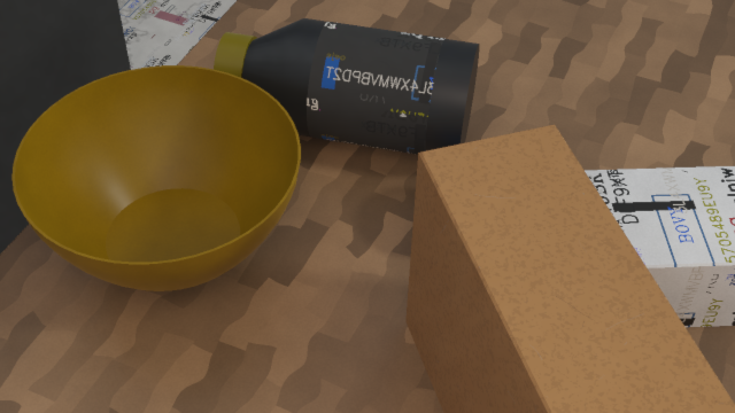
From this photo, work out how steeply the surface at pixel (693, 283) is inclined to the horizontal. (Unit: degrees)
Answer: 90
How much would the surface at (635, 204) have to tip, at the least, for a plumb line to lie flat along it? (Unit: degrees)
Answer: 90
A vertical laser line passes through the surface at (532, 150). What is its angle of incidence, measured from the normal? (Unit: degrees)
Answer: 0
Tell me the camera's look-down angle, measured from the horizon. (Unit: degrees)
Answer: 47
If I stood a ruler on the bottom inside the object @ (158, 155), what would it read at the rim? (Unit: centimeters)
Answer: 5
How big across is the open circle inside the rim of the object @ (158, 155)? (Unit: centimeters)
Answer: 11
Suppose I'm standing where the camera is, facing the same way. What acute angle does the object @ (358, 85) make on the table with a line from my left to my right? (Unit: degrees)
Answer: 12
